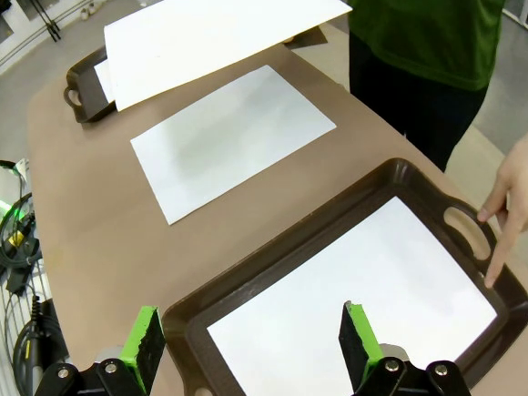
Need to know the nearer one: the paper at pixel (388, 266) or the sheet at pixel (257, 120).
The paper

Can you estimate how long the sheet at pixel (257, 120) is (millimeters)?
Approximately 294 millimeters

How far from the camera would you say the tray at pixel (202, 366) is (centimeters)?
Approximately 35.7 centimeters

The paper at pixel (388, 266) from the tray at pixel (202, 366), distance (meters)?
Approximately 0.250 meters

